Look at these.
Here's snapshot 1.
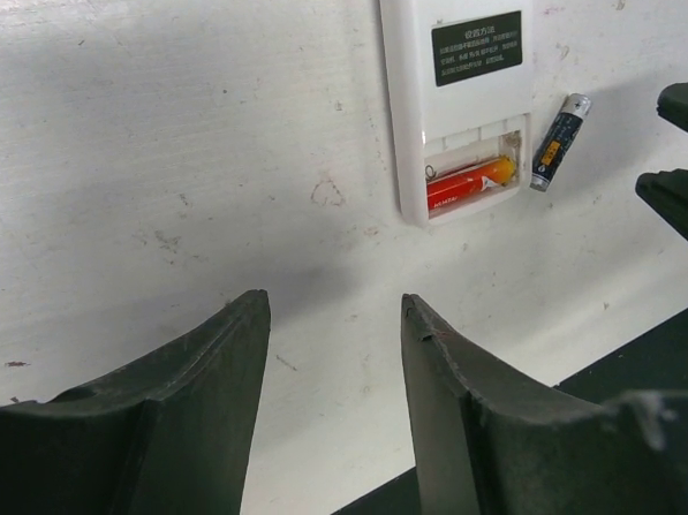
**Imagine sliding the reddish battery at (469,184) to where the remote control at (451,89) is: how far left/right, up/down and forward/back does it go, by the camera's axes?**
left by 1.1 centimetres, up by 2.7 centimetres, back by 2.2 centimetres

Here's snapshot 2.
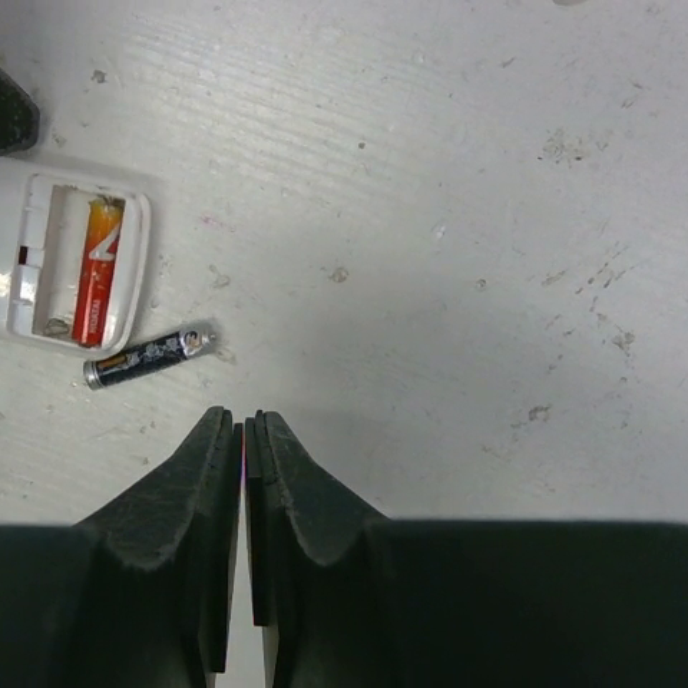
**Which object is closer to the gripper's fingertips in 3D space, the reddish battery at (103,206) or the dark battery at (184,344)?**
the dark battery

